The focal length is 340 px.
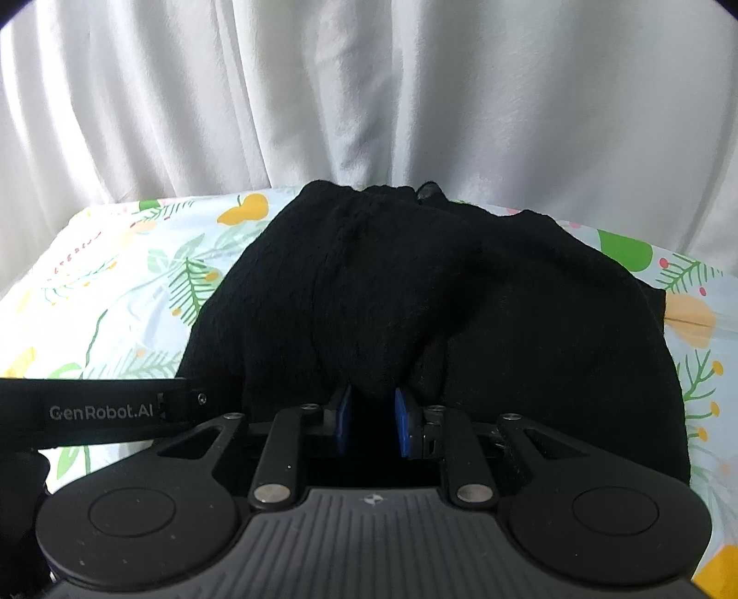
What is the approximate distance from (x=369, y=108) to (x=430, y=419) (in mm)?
318

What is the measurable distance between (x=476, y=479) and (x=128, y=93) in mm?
584

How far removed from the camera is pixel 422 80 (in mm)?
262

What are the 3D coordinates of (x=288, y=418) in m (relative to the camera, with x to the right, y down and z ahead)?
(-0.022, 0.027, 0.087)

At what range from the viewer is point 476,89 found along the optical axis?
257mm

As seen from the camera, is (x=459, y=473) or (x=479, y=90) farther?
(x=479, y=90)

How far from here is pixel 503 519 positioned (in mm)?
50

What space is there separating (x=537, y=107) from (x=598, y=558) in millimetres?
331

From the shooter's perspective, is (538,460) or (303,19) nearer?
(538,460)

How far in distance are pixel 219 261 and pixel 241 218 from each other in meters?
0.081

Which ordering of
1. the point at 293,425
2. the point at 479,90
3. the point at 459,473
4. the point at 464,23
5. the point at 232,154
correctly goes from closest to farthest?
the point at 459,473, the point at 293,425, the point at 464,23, the point at 479,90, the point at 232,154

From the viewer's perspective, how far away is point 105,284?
0.299 metres

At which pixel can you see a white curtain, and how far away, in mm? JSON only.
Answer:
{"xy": [369, 92], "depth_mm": 296}

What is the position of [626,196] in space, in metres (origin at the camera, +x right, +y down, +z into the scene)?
(0.258, -0.121, 0.271)

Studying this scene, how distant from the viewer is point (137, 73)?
0.300 meters

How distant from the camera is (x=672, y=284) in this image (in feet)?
0.728

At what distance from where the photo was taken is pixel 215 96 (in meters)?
0.331

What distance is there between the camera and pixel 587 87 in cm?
21.6
